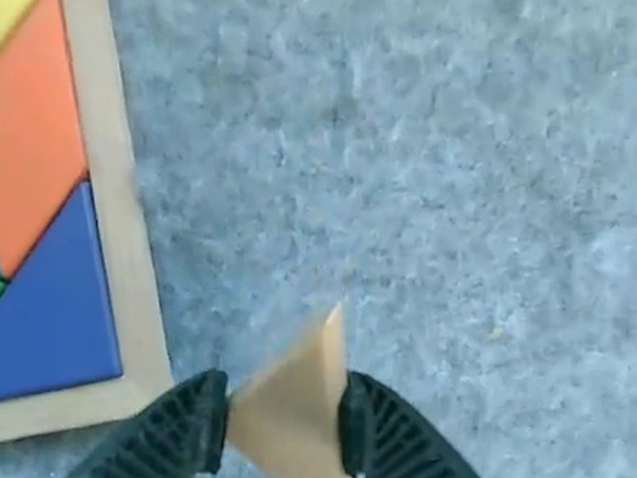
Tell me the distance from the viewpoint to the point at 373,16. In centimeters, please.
Approximately 17.3 cm
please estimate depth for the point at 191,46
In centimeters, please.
Approximately 17.2 cm
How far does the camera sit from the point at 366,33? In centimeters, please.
Approximately 17.2 cm
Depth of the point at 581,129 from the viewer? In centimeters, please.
Approximately 16.8 cm
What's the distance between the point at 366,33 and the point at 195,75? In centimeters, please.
Approximately 4.6 cm
